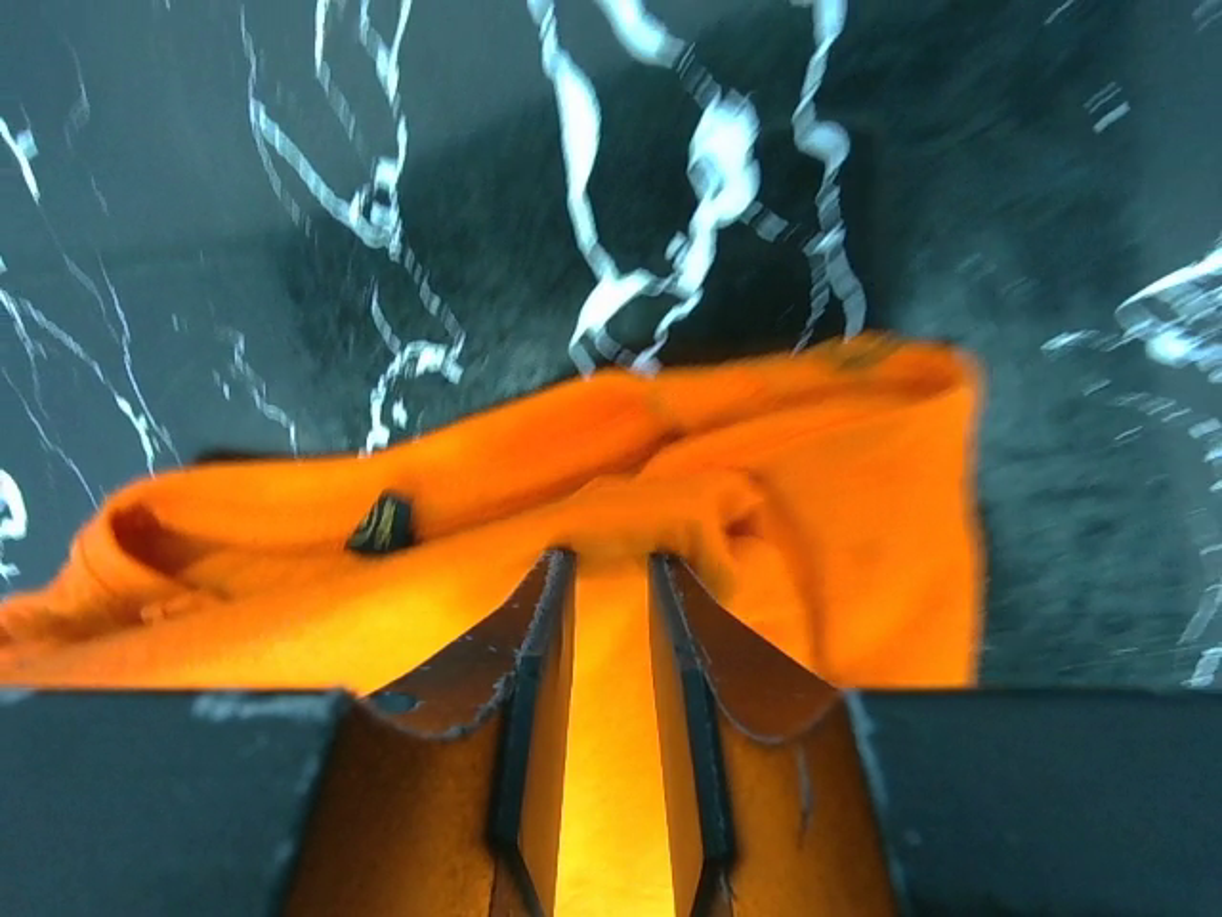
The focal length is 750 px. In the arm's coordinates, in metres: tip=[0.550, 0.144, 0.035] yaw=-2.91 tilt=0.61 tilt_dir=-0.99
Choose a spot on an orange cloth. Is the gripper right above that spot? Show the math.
Orange cloth: pixel (808, 478)
Going straight down, the gripper lands at: (609, 564)
Error right in the image ≈ 0.037 m
Error up in the image ≈ 0.017 m
Image right, in the arm's axes = (cos(yaw), sin(yaw)) = (cos(-2.91), sin(-2.91)) = (-0.973, -0.230)
Image up, in the arm's axes = (-sin(yaw), cos(yaw)) = (0.230, -0.973)
Move = error right × image right + error up × image up = 0.037 × (-0.973, -0.230) + 0.017 × (0.230, -0.973) = (-0.032, -0.025) m
Target = tip + move = (0.550, 0.144) + (-0.032, -0.025) = (0.518, 0.119) m
Distance to move = √((-0.032)² + (-0.025)²) = 0.041 m
Lined up (within 0.02 m)? 0.041 ≥ 0.02, so no
